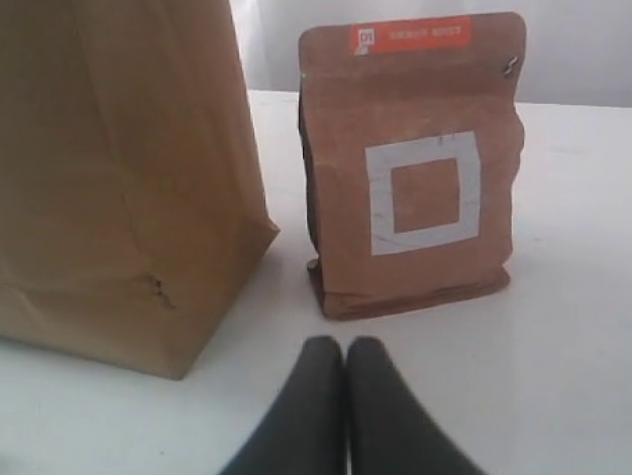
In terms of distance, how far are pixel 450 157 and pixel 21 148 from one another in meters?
0.226

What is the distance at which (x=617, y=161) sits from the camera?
2.019 feet

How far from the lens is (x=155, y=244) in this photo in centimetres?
35.5

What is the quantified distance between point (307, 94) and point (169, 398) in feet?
0.599

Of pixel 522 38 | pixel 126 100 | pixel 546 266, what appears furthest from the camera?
pixel 546 266

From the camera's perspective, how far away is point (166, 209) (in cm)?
35.8

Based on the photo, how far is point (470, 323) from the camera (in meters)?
0.425

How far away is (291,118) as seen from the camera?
2.461 feet

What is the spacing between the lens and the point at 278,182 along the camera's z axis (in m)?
0.615

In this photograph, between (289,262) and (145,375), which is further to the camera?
(289,262)

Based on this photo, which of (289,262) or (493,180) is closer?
(493,180)

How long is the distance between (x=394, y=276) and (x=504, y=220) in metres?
0.077

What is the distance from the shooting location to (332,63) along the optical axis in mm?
362

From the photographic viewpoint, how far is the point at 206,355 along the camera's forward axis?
411mm

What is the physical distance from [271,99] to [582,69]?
37.2cm

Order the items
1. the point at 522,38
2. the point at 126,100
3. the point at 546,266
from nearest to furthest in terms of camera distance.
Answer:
the point at 126,100, the point at 522,38, the point at 546,266

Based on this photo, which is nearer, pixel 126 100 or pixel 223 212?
pixel 126 100

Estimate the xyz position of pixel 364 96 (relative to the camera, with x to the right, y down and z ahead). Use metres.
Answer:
(0.027, -0.078, 0.374)

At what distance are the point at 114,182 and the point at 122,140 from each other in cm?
2.0

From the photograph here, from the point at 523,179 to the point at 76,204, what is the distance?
394 millimetres

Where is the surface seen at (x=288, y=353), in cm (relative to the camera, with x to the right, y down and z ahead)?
(-1.6, 6.9, 40.9)

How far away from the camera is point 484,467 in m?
0.332

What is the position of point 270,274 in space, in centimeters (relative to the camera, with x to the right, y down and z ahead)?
(-3.2, 2.6, 48.2)
